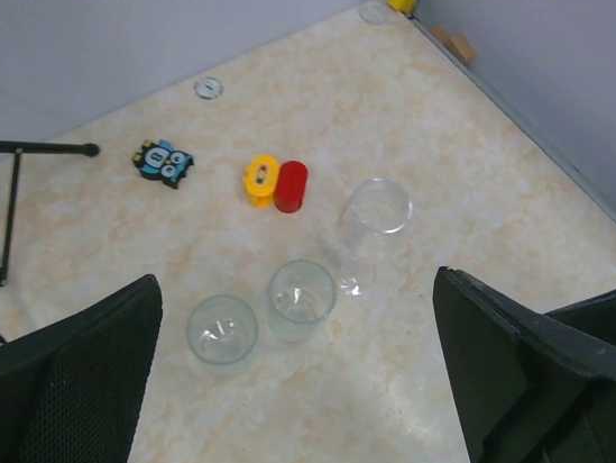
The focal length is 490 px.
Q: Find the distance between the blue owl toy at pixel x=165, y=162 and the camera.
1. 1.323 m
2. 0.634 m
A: 2
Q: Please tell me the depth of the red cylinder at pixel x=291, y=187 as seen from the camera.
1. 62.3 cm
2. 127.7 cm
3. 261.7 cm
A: 1
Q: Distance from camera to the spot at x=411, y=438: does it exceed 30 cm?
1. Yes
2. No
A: 1
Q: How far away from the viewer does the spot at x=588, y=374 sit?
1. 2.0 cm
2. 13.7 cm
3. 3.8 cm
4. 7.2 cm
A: 4
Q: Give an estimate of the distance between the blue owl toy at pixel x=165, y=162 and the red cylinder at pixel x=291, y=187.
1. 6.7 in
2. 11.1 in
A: 1
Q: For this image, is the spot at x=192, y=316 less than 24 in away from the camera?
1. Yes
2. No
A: 1
